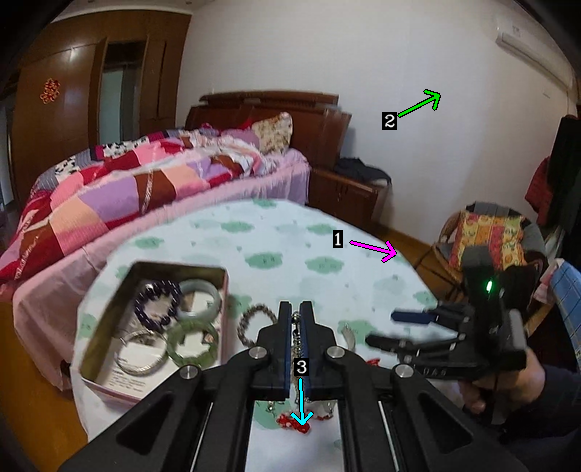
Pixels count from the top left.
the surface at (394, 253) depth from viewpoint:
44.5 cm
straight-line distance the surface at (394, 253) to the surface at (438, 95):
158.2 cm
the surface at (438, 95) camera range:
108.7 cm
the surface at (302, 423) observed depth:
16.4 cm
